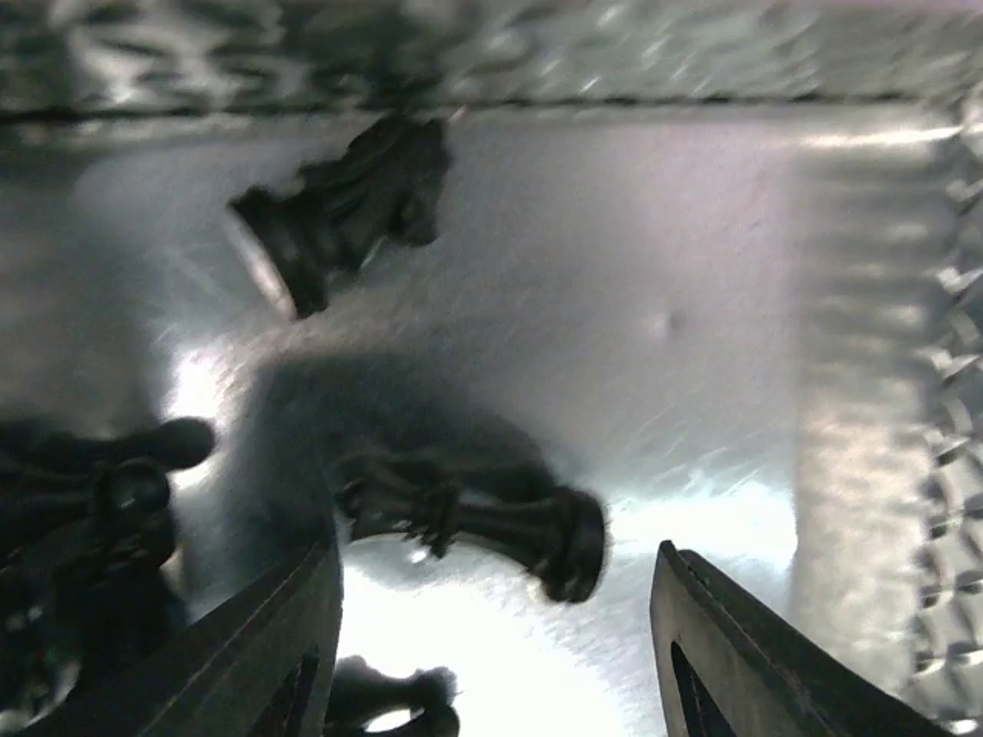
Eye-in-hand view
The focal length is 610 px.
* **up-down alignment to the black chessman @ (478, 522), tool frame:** up by 0.009 metres
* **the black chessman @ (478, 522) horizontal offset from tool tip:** left by 0.003 metres
